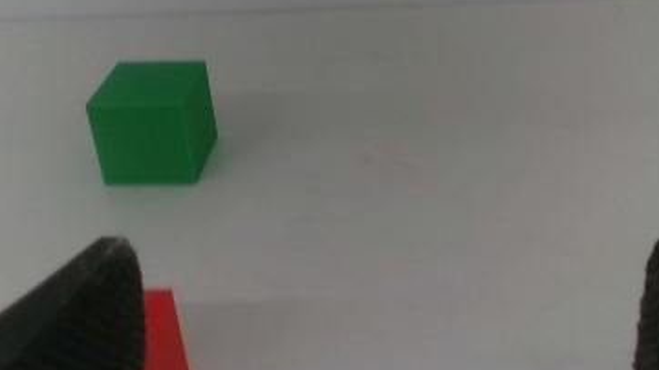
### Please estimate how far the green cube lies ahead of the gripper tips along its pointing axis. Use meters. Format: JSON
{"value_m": 0.291}

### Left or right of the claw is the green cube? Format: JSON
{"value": "left"}

